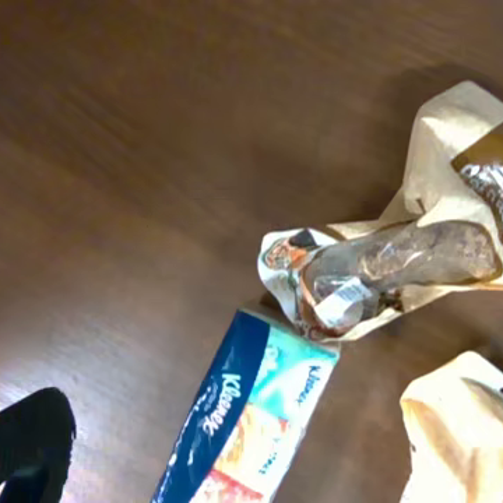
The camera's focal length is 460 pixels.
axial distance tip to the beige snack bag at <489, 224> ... 7.6 in
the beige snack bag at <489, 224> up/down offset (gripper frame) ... Down by 1.4 in
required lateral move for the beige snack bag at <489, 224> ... Right
